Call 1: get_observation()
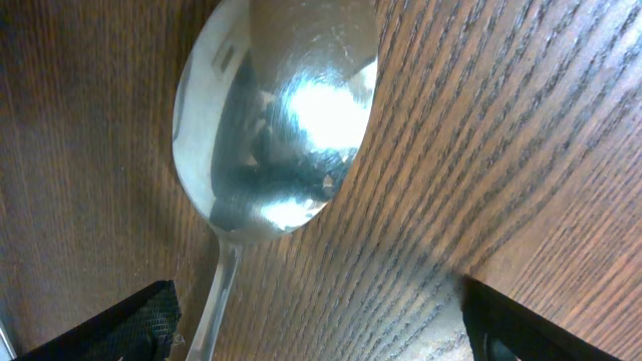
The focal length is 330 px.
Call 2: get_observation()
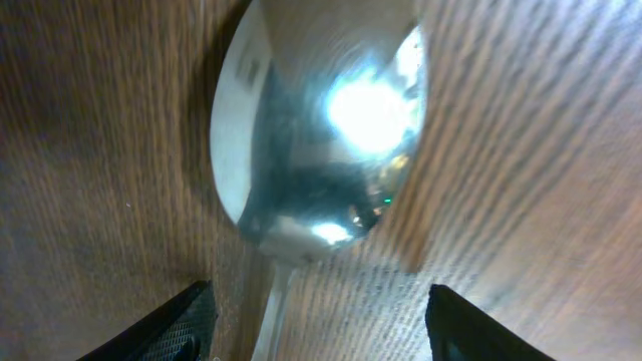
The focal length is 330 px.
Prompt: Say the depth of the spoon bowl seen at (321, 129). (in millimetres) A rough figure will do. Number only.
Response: 67

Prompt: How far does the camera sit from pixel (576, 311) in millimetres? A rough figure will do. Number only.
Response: 112

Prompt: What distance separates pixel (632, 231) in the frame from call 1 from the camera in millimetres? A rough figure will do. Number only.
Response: 80

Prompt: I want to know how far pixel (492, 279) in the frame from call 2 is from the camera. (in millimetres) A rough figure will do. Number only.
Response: 103

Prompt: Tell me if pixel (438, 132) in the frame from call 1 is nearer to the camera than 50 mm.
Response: nope

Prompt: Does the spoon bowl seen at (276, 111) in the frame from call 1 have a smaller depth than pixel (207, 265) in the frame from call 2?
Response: yep

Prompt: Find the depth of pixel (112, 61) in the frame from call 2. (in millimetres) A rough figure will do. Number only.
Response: 66

